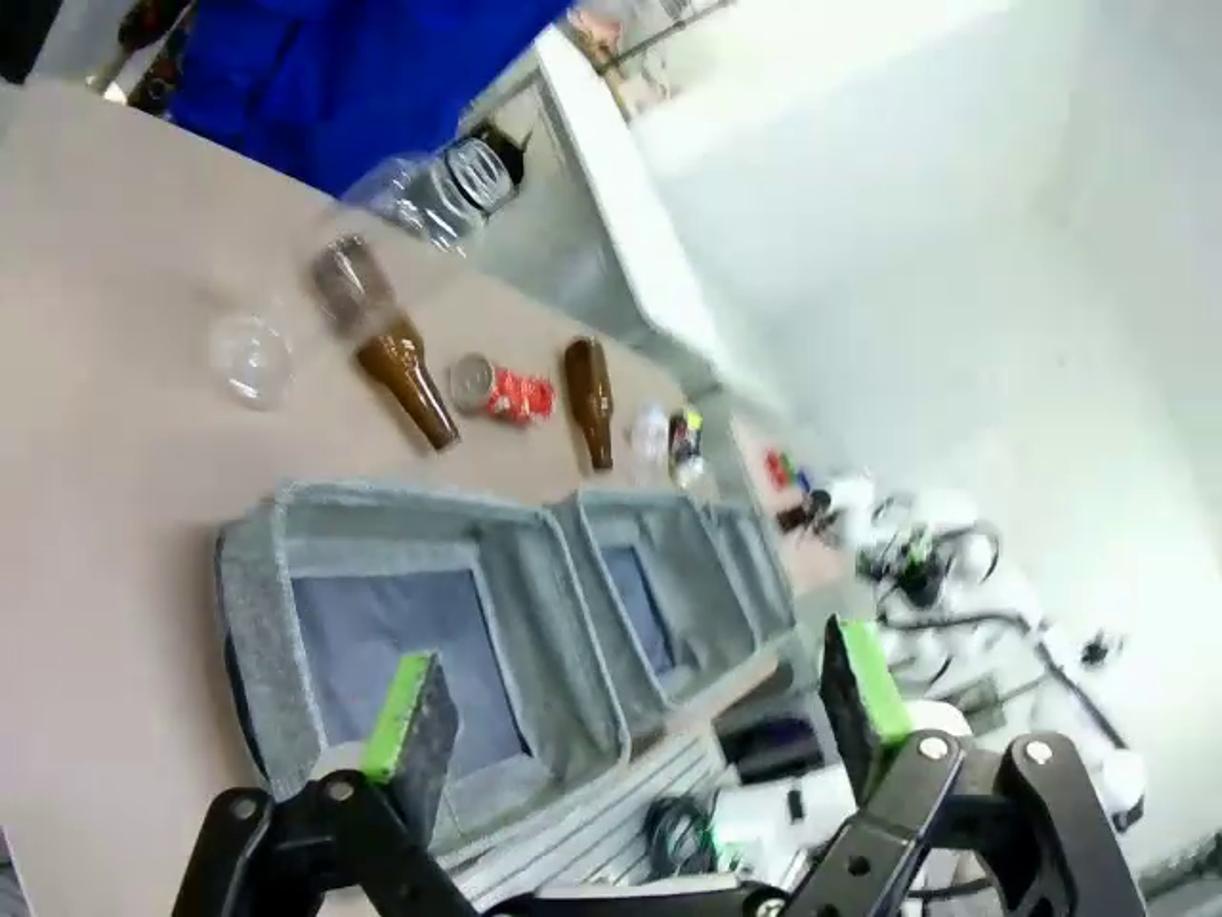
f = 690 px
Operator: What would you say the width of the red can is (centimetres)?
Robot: 4.8 centimetres
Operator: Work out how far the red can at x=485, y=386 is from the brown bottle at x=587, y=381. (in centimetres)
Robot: 25.7 centimetres
